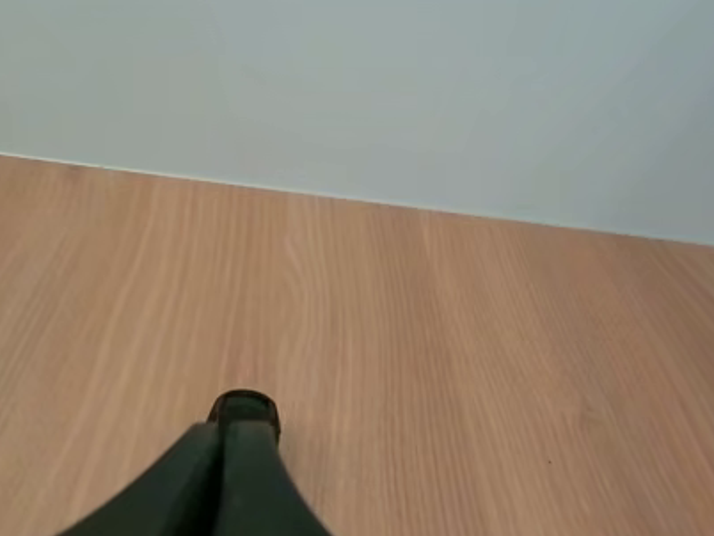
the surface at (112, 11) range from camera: 14.1 inches
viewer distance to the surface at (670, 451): 12.3 inches
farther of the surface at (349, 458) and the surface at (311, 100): the surface at (311, 100)
